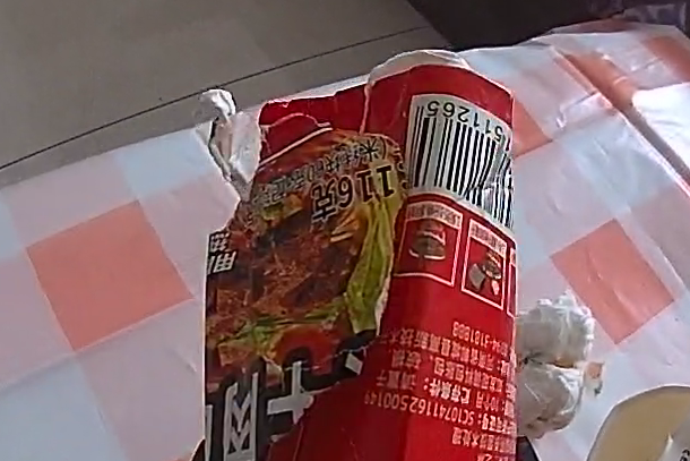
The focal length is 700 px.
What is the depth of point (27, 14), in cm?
70.6
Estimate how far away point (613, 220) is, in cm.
37.4
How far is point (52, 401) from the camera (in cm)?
25.2
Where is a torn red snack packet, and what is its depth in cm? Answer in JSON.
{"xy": [363, 271], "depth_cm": 9.6}
